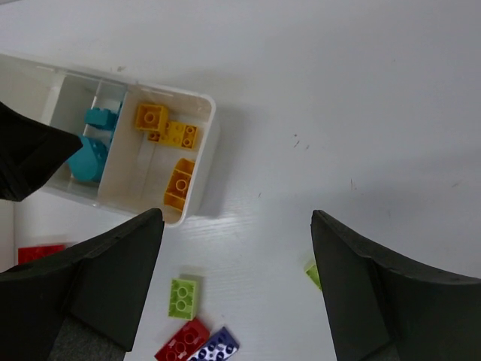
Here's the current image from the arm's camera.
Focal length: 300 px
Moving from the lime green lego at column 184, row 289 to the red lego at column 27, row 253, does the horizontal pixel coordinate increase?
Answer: No
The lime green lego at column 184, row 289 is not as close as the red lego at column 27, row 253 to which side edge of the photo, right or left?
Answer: Left
